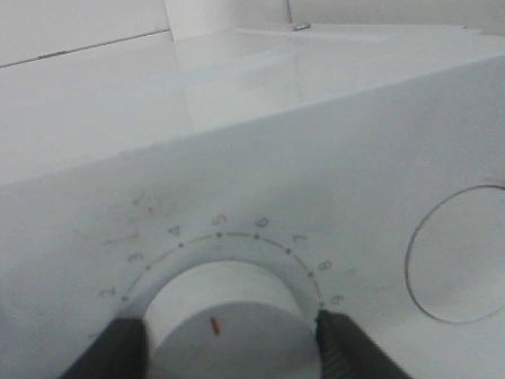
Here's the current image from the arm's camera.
**Question:** how far sideways is the round button from the tool tip
[A] right 5.8 centimetres
[B] left 5.8 centimetres
**Answer:** [A]

**Question:** How far should I advance the hand so its fingertips are level with the round button? I need it in centimeters.
**Answer:** 1.7 centimetres

